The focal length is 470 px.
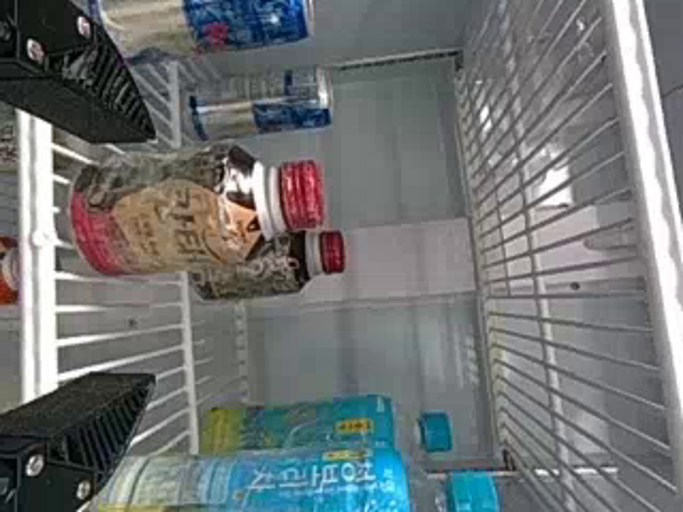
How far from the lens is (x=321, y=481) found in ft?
0.74

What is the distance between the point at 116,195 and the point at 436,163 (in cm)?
41.1

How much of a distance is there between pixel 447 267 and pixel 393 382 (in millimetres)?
147

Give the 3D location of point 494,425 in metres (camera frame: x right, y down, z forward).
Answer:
(0.167, 0.186, 0.516)

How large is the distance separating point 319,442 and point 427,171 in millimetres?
338

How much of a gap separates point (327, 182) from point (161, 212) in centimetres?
35.8

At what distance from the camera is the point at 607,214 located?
52.0 cm

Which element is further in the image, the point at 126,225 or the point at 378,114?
the point at 378,114

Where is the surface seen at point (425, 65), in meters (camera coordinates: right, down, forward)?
(0.098, -0.225, 0.547)

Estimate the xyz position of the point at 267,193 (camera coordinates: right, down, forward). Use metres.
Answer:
(-0.037, -0.032, 0.233)

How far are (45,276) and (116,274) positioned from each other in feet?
0.12

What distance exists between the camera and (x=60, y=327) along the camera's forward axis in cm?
56.1

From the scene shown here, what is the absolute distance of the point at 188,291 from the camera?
37.9 centimetres

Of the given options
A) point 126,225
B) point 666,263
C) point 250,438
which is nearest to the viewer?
point 666,263

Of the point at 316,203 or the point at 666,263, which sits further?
the point at 316,203

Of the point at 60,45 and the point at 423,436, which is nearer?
the point at 60,45

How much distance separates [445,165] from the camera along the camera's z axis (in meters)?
0.56

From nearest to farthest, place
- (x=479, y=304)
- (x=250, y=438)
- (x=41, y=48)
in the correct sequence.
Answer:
1. (x=41, y=48)
2. (x=250, y=438)
3. (x=479, y=304)

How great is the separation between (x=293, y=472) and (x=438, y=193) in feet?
1.31

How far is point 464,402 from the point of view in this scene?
53.4 cm

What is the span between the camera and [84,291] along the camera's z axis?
0.54m

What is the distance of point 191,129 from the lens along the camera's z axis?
1.364 feet

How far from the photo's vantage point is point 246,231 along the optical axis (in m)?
0.23
